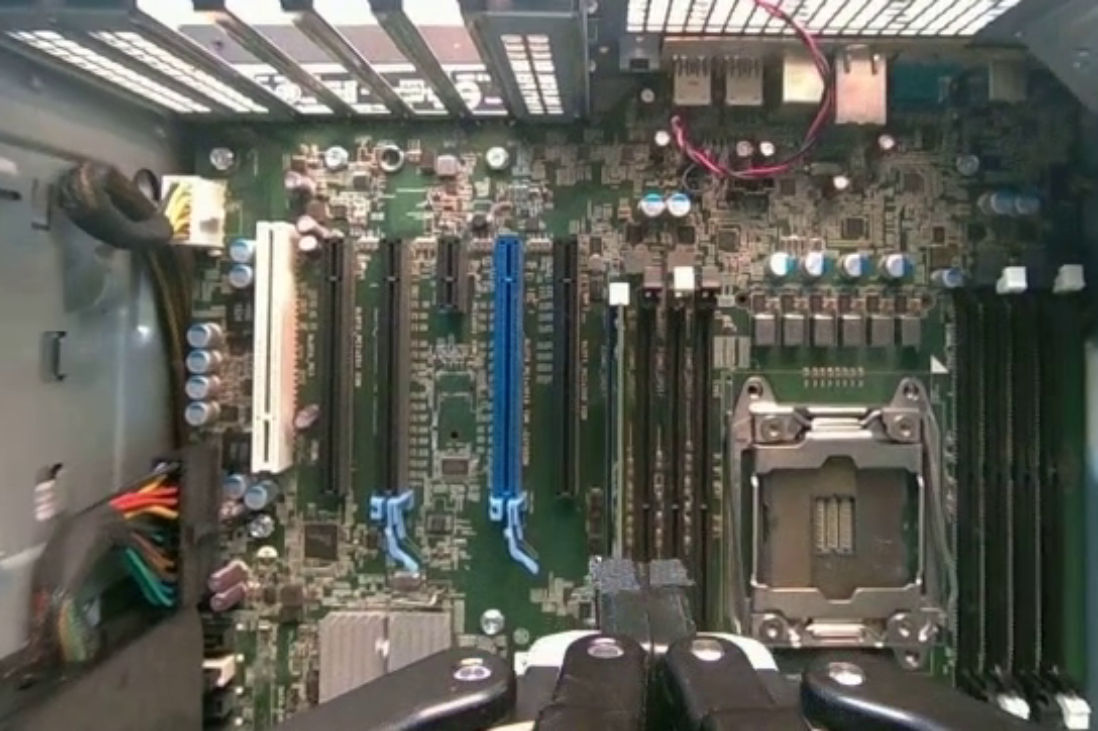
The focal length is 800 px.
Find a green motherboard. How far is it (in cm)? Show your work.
Location: (560, 285)
Opposite edges: (293, 432), (1051, 367)
Size in the image = √((1051 - 293)² + (432 - 367)²) = 761 px
Actual size ≈ 27.4 cm
Distance from the camera = focal length × actual size / size in the image = 800 × 27.4 / 761 = 28.8 cm
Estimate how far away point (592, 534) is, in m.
0.283
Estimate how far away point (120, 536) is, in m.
0.232
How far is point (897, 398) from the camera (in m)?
0.285
